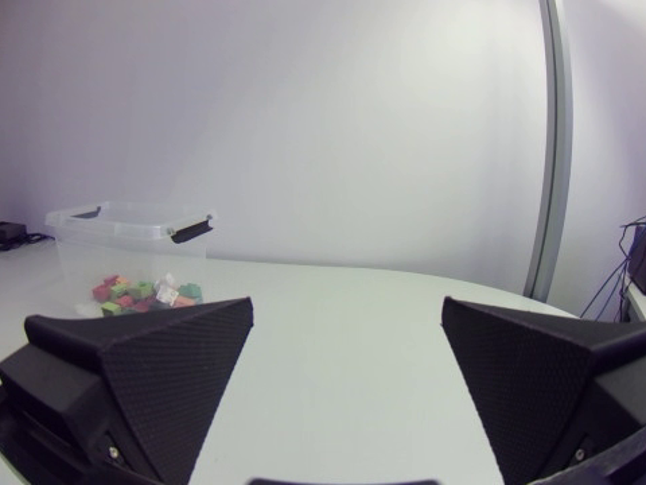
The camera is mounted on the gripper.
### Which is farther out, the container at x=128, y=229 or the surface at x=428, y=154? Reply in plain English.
I think the surface at x=428, y=154.

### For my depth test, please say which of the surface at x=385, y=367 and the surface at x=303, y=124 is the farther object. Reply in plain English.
Looks like the surface at x=303, y=124.

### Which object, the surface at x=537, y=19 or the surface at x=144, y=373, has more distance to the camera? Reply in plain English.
The surface at x=537, y=19.

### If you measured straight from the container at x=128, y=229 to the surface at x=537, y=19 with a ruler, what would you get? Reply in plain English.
It comes to 124.9 centimetres.

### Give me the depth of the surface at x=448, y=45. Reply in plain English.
Somewhere near 68.0 centimetres.

